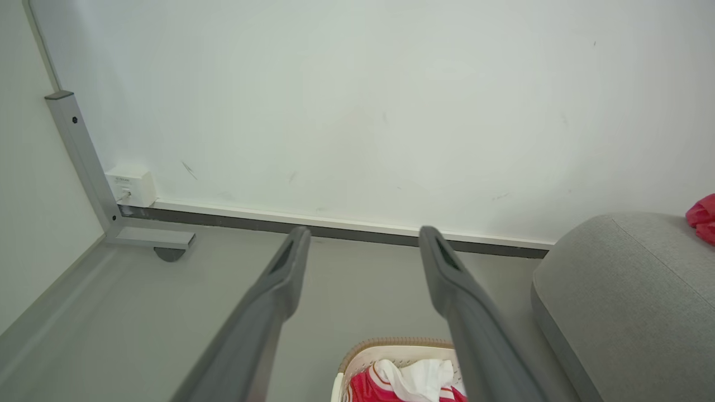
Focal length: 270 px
### What's the range from the camera to pixel 311,350? Reply in plain English.
The depth of pixel 311,350 is 21.8in.

### distance camera pixel 269,73
Reply in plain English.
The distance from the camera to pixel 269,73 comes out to 22.8in.

### Can you tell how far pixel 216,39 is from the camera? Reply in plain English.
From the look of it, pixel 216,39 is 21.3in from the camera.

